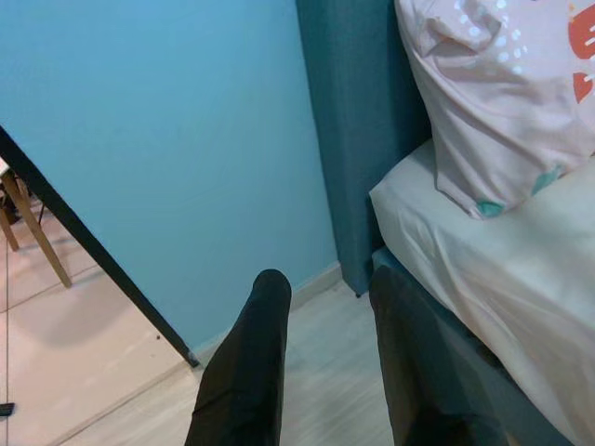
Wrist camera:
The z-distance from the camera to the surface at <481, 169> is 21.1 inches.
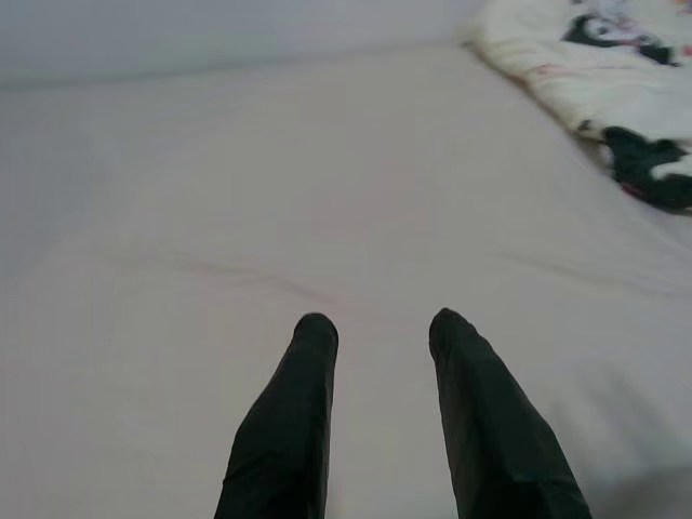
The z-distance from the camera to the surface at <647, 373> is 16.2 inches.
